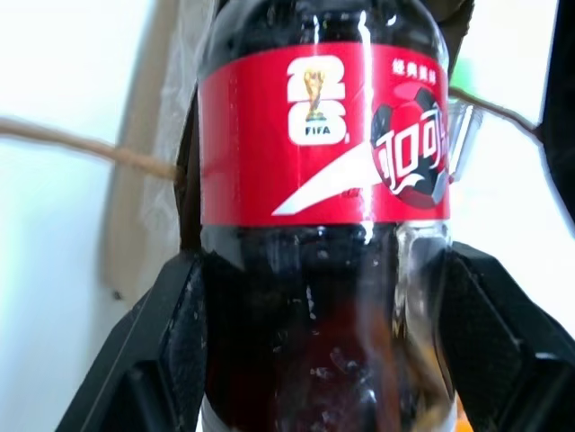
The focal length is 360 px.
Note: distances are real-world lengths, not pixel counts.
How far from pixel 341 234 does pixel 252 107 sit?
0.101 feet

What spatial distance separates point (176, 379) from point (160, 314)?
13 mm

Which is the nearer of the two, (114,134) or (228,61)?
(228,61)

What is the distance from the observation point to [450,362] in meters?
0.080

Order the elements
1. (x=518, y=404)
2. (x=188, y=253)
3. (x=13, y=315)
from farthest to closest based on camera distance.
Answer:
(x=13, y=315) → (x=188, y=253) → (x=518, y=404)

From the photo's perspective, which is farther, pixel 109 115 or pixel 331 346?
pixel 109 115

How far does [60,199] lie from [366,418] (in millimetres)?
186

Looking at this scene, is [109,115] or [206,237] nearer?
[206,237]

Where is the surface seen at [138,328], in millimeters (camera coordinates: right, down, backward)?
(-26, 19, -62)

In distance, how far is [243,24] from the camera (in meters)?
0.073

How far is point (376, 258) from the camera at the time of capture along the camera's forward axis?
6.9 cm

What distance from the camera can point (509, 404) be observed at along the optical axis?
0.063 meters

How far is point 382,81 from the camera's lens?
0.227ft

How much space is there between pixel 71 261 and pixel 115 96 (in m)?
0.097

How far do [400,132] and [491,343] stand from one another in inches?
1.72

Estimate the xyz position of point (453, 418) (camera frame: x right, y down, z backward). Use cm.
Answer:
(3.9, 4.6, -8.1)

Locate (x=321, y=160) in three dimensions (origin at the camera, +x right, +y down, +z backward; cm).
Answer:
(0.7, -1.1, -6.7)

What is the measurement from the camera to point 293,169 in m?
0.068

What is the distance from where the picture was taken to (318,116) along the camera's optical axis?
0.221 ft

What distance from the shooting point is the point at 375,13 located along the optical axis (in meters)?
0.071

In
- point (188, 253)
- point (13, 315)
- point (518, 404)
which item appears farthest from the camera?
point (13, 315)

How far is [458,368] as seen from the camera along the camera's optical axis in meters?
0.078
